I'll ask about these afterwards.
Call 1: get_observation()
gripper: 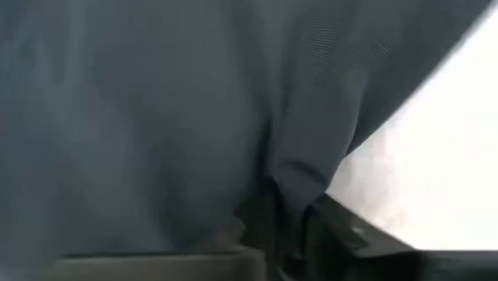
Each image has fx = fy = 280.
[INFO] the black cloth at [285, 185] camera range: 97 millimetres
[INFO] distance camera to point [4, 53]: 129 millimetres
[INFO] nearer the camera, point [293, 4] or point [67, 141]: Point [293, 4]
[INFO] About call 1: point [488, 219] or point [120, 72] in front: Point [488, 219]
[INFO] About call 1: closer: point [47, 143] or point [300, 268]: Point [300, 268]
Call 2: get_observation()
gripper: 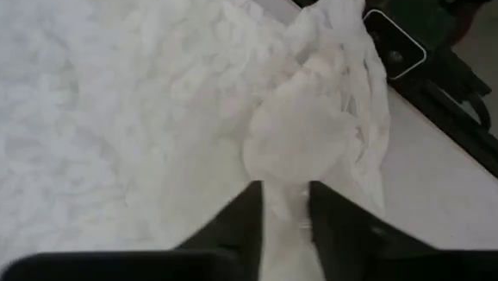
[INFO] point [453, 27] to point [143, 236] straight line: 245 millimetres
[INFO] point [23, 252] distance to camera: 207 millimetres
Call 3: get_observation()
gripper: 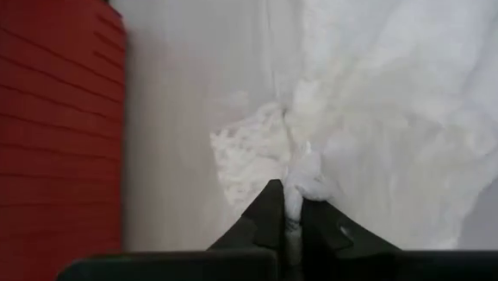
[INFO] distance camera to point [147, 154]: 461 millimetres
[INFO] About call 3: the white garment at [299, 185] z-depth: 98 millimetres
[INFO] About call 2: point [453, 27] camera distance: 163 millimetres
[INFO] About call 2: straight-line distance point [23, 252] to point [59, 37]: 164 millimetres
